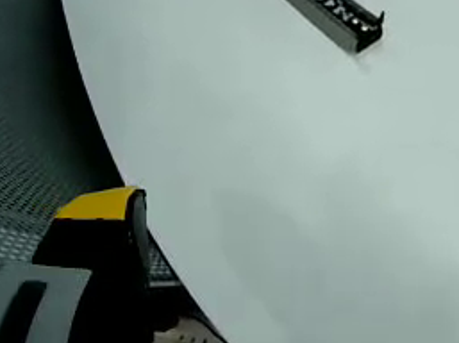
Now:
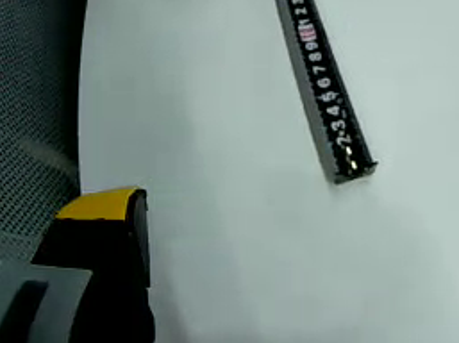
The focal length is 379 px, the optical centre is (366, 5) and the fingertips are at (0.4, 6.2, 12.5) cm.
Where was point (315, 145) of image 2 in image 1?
[327, 35]
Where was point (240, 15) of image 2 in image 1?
out of view
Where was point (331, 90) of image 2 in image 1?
out of view
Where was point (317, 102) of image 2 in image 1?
[315, 2]
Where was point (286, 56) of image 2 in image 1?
out of view
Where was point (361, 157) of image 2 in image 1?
[368, 22]
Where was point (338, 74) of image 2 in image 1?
out of view
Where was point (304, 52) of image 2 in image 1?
out of view
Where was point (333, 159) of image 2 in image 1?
[348, 33]
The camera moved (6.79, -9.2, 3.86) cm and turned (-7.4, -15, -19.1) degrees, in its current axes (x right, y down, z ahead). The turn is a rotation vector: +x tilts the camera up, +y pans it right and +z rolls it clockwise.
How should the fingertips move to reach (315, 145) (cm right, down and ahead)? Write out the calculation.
In image 1: (327, 35)
Lens distortion: small
Without the rotation = (327, 35) rotated by (7.4, 15, 19.1) degrees = (426, -11)
Disparity in y = -11 - 145 = -156 px
Pixels from centre = -11 - 5 = -16 px
Depth = (focal length * move down - pixels from centre * move ahead) / disparity = (379 * (-9.2) - (-16) * 3.86) / (-156) = (-3486.8 - (-61.76)) / (-156) = -3425.04 / (-156) = 22.0 cm
Right of the camera: about -3.1 cm
Down from the camera: about 8.6 cm
Offset = (right, down, depth) - fingertips = (-3.1, 8.6, 22.0) - (0.4, 6.2, 12.5) = (-3.5, 2.4, 9.5) cm
Would the fingertips close on that exact spot? no
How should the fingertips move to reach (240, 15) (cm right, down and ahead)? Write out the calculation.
In image 1: out of view, so can't triangulate
Depth by eye: about 26.6 cm
Right of the camera: about -9.2 cm
Down from the camera: about 0.7 cm
Offset = (right, down, depth) - fingertips = (-9.2, 0.7, 26.6) - (0.4, 6.2, 12.5) = (-9.6, -5.5, 14.1) cm
Would the fingertips close on that exact spot? no
